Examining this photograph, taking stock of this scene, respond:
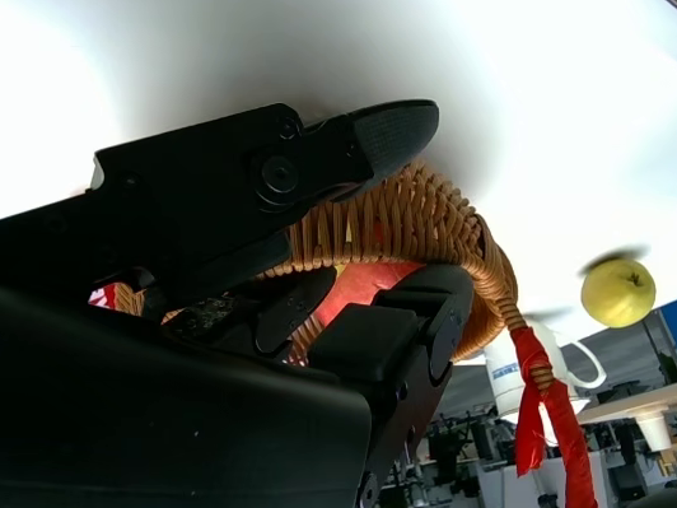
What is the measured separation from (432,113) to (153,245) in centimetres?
6.8

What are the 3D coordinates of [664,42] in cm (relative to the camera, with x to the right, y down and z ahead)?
(15.8, -10.2, 23.2)

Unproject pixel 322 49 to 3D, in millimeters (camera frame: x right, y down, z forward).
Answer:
(-6, -85, 210)

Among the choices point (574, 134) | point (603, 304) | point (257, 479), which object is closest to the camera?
point (257, 479)

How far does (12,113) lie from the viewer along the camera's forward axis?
0.706 ft

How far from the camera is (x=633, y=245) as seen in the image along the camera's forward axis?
437 mm

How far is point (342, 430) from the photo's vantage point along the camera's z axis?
0.264 ft

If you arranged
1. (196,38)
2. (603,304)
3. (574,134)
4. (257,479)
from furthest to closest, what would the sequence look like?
(603,304), (574,134), (196,38), (257,479)

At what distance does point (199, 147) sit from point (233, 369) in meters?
0.036

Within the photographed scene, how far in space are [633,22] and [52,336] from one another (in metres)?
0.258

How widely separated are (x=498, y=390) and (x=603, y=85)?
1.243 ft

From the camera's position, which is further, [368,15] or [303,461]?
[368,15]

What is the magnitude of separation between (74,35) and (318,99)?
0.327 feet

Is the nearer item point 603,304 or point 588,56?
point 588,56

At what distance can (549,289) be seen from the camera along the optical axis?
0.501m

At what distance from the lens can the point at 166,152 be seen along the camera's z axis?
0.079m

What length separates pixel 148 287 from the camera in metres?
0.080

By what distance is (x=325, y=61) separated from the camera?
21.7 cm

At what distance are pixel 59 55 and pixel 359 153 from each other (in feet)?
0.513

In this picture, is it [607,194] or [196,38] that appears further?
[607,194]

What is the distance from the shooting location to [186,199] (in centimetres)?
8.0

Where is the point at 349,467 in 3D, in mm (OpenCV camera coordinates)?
(2, 35, 82)

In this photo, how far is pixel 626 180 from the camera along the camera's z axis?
339mm
